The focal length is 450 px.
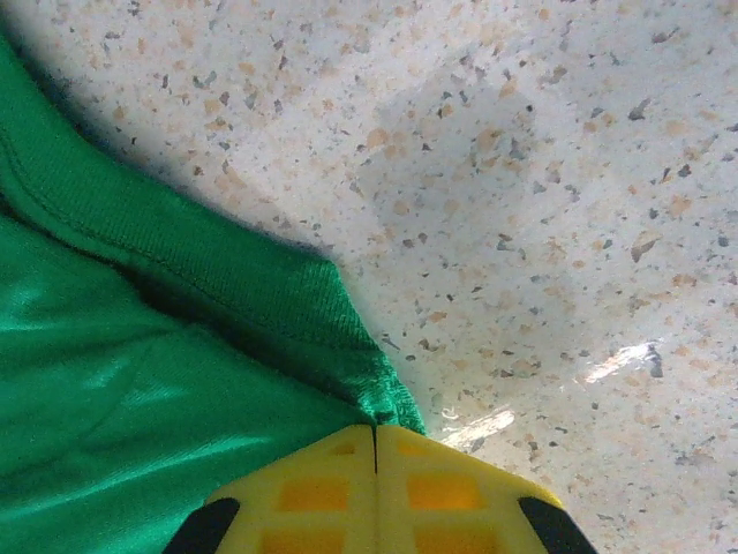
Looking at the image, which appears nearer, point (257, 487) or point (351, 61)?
point (257, 487)

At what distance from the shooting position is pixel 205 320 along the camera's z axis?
0.10m

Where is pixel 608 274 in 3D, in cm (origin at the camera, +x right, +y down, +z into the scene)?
(4.8, -0.2, 9.0)

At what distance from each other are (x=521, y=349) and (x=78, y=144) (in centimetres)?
10.7

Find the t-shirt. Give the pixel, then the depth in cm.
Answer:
[174,347], 10.4 cm

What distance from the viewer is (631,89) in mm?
81

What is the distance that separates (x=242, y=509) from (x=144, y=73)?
0.287ft

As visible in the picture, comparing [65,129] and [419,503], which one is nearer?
[419,503]

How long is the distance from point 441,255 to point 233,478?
7.6cm

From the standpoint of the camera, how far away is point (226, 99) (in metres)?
0.09

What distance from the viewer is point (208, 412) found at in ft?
0.36

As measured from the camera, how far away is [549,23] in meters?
0.08

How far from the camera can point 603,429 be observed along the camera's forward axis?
9.9 centimetres

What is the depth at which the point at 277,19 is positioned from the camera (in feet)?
0.29

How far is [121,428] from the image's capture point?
4.53 inches

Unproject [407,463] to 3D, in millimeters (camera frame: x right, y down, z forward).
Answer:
(6, 30, 73)

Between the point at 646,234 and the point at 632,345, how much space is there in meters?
0.02
